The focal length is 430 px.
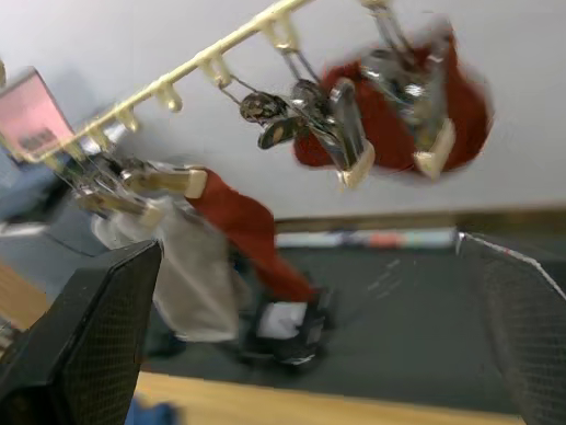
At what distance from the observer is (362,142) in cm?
18.0

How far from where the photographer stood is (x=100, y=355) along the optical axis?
7.0cm

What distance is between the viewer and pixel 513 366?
0.085 metres

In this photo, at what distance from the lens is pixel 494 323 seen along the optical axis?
0.302 feet

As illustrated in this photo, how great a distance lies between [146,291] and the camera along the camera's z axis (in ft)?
0.301

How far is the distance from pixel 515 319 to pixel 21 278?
57.7 cm

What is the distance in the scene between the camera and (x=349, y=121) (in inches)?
6.85

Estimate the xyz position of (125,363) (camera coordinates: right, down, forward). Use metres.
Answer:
(-0.030, 0.028, 0.080)

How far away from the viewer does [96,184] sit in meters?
0.236

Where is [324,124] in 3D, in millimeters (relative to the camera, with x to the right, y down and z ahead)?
(17, -36, 173)

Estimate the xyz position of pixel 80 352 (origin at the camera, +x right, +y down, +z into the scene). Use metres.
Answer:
(-0.030, 0.021, 0.064)

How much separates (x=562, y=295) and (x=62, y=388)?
0.077 m

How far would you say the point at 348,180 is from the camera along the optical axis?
186 millimetres

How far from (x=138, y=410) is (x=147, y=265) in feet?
1.225

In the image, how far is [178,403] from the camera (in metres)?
0.396
